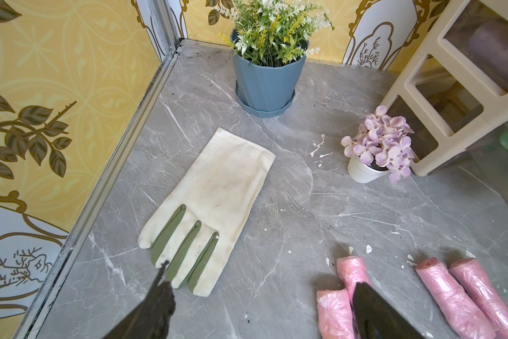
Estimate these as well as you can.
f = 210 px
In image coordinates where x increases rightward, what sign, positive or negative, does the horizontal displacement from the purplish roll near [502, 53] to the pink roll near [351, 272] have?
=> Negative.
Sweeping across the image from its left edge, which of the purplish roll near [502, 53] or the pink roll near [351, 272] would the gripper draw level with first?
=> The pink roll.
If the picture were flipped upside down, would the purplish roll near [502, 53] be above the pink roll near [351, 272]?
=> No.
